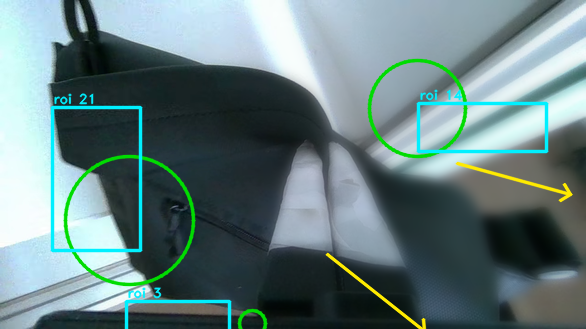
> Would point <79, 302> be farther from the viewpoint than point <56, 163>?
Yes.
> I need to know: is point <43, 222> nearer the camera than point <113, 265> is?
Yes.
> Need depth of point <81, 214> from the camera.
37.8 centimetres.
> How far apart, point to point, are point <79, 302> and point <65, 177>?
45.8 centimetres.
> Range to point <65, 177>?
37.8 centimetres.
